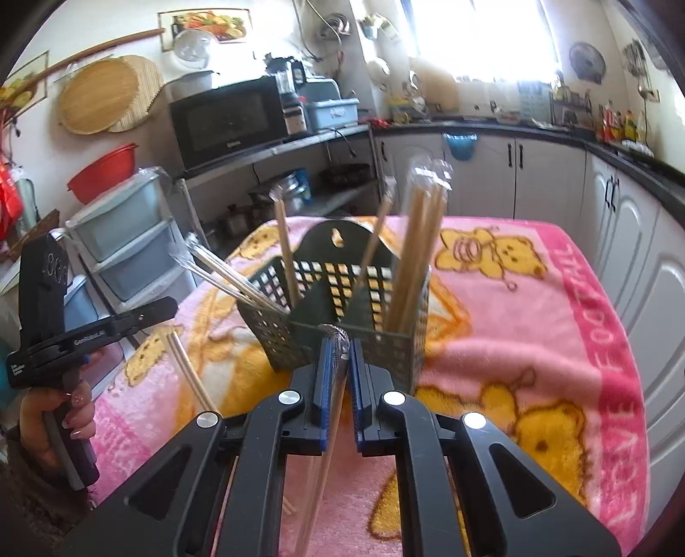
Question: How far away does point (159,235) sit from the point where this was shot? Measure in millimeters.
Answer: 691

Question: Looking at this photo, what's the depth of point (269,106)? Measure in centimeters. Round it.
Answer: 75

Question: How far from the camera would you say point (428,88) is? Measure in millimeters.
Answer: 1433

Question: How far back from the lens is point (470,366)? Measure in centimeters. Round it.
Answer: 25

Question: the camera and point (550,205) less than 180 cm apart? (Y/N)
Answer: Y.

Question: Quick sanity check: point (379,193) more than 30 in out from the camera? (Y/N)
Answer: Y.

